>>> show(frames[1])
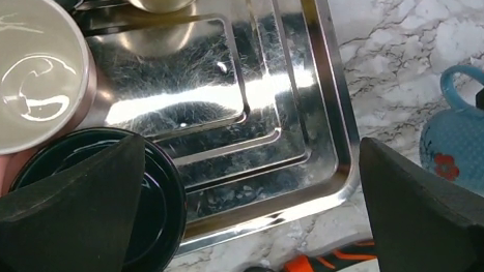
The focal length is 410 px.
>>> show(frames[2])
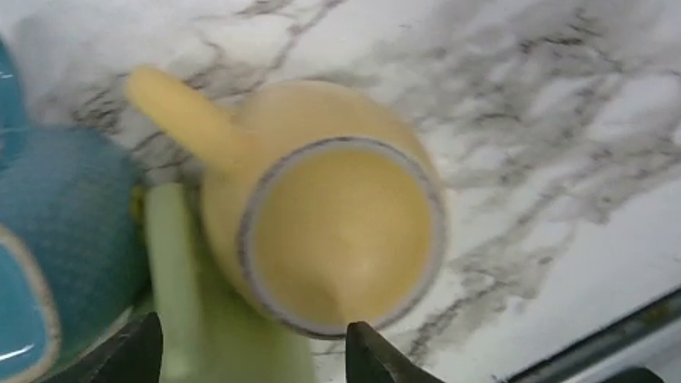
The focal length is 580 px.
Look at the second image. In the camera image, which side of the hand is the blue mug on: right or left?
left
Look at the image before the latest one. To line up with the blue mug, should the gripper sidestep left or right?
right
